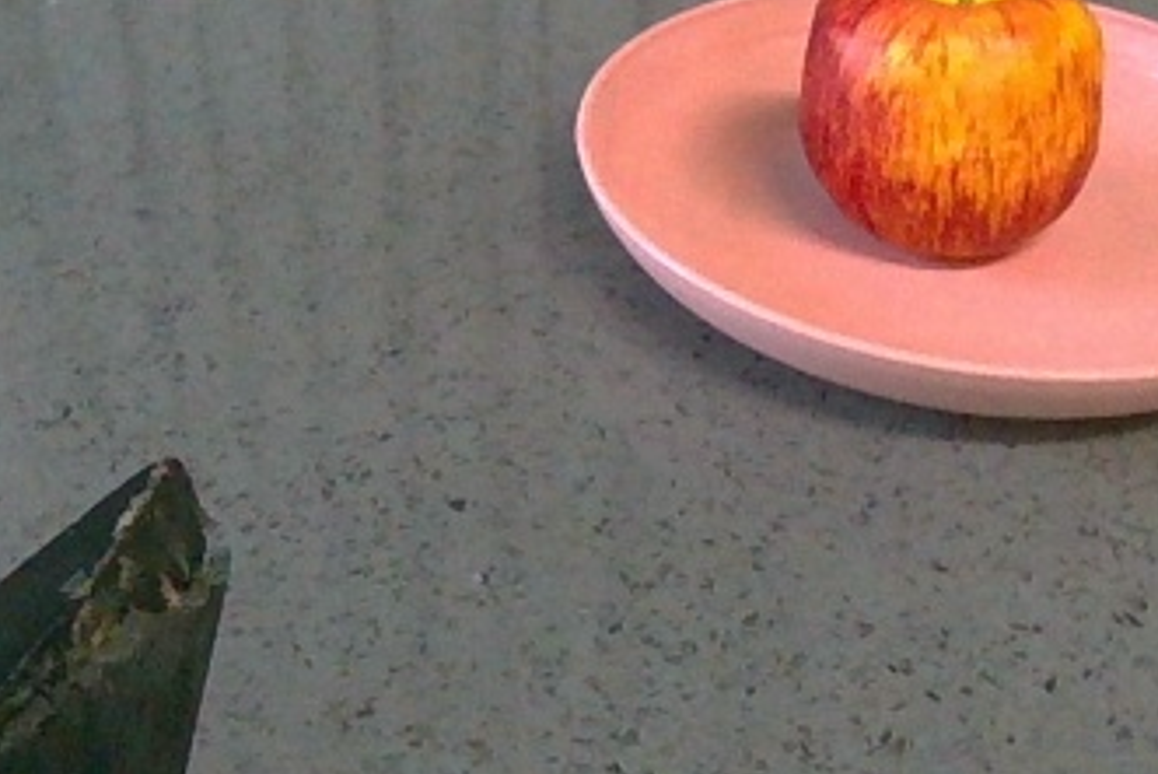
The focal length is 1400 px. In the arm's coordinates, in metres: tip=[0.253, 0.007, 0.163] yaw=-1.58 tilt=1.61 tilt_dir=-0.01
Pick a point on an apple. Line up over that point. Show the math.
Apple: at (953, 103)
Going straight down, the gripper lands: below the image
Offset right in the image ≈ 0.060 m
Offset up in the image ≈ 0.193 m
Image right, in the arm's axes = (cos(yaw), sin(yaw)) = (cos(-1.58), sin(-1.58)) = (-0.009, -1.000)
Image up, in the arm's axes = (-sin(yaw), cos(yaw)) = (1.000, -0.009)
Move = offset right × image right + offset up × image up = 0.060 × (-0.009, -1.000) + 0.193 × (1.000, -0.009) = (0.192, -0.062) m
Goal = tip + move = (0.253, 0.007) + (0.192, -0.062) = (0.445, -0.055) m
Distance to move = √(0.192² + (-0.062)²) = 0.202 m
Lined up already (within 0.02 m)? 0.202 ≥ 0.02, so no
